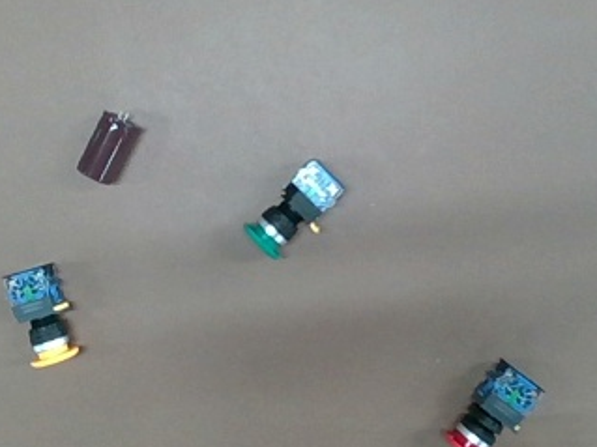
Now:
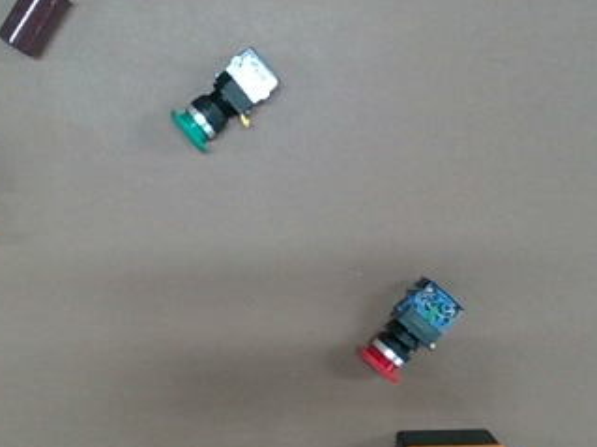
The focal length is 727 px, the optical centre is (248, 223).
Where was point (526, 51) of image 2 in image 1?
[586, 133]
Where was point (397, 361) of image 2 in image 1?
[482, 446]
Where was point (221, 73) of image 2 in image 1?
[288, 185]
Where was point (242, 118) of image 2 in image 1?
[311, 226]
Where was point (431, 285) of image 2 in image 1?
[510, 369]
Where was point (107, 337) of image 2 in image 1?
[201, 436]
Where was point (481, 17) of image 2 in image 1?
[538, 105]
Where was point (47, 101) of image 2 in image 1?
[127, 223]
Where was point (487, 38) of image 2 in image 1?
[545, 124]
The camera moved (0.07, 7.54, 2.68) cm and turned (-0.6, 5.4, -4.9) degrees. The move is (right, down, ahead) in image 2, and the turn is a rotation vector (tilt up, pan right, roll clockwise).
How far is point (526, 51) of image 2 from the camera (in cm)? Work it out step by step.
In image 1: (586, 133)
Lens distortion: small
Corrected for the turn = (586, 133) rotated by (0.6, -5.4, 4.9) degrees = (513, 154)
Disparity in y = 154 − 51 = 103 px
Pixels from centre = 154 − 223 = -69 px
Depth = (focal length × move down − pixels from centre × move ahead) ÷ disparity = (727 × 7.54 − (-69) × 2.68) ÷ 103 = (5481.58 − (-184.92)) ÷ 103 = 5666.5 ÷ 103 = 55.0 cm
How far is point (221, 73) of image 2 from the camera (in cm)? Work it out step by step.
In image 1: (288, 185)
Lens distortion: small
Corrected for the turn = (288, 185) rotated by (0.6, -5.4, 4.9) degrees = (223, 178)
Disparity in y = 178 − 73 = 105 px
Pixels from centre = 178 − 223 = -45 px
Depth = (focal length × move down − pixels from centre × move ahead) ÷ disparity = (727 × 7.54 − (-45) × 2.68) ÷ 105 = (5481.58 − (-120.6)) ÷ 105 = 5602.18 ÷ 105 = 53.4 cm
